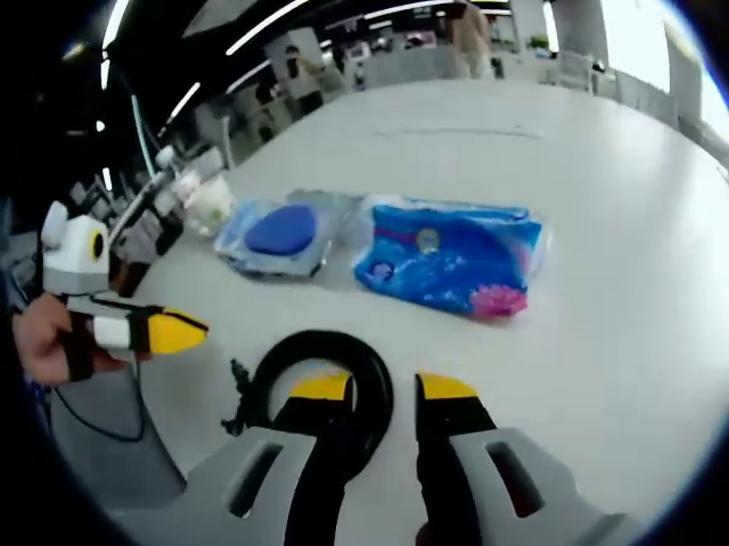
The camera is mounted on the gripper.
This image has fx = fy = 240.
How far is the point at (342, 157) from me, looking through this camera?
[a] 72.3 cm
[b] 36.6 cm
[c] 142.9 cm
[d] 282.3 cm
[b] 36.6 cm
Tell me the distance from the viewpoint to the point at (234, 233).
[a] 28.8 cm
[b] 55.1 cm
[a] 28.8 cm
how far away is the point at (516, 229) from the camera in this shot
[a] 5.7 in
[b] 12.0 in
[a] 5.7 in
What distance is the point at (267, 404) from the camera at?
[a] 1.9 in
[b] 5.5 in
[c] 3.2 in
[b] 5.5 in
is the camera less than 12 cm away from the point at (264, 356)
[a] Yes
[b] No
[b] No
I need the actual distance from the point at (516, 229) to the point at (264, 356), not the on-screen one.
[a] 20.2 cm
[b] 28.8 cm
[a] 20.2 cm
